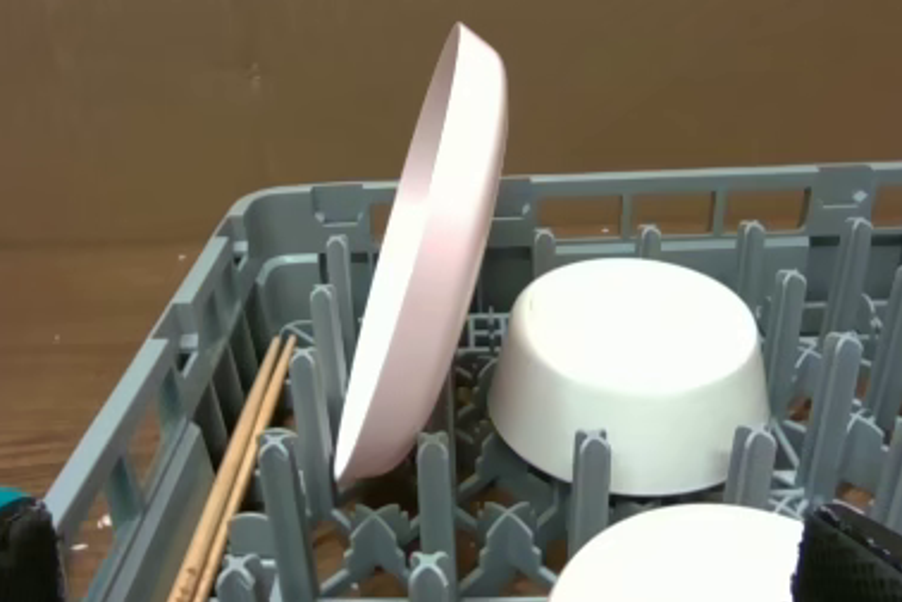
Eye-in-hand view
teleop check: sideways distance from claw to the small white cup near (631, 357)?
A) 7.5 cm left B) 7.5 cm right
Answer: B)
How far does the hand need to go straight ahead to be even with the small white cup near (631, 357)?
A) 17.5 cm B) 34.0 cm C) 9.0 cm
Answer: A)
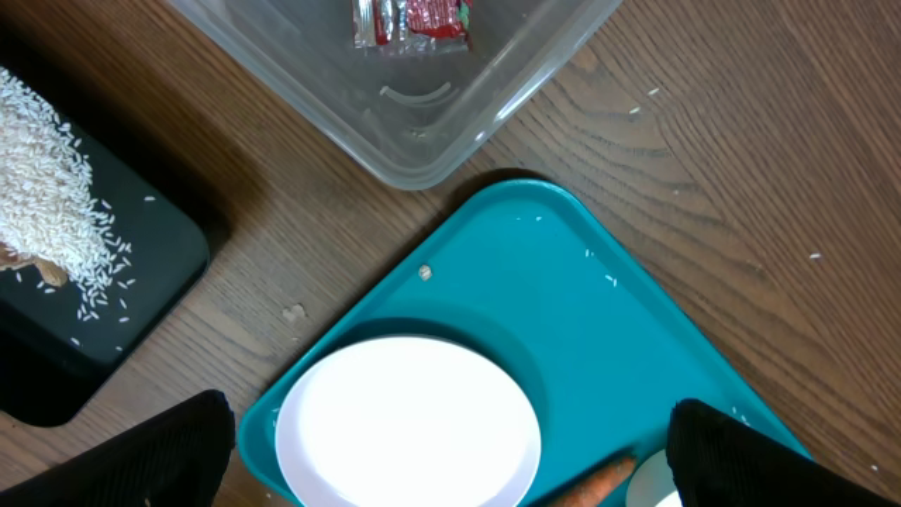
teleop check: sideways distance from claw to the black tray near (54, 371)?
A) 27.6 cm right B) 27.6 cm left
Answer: B)
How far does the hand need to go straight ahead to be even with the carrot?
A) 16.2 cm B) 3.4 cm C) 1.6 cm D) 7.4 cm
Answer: A)
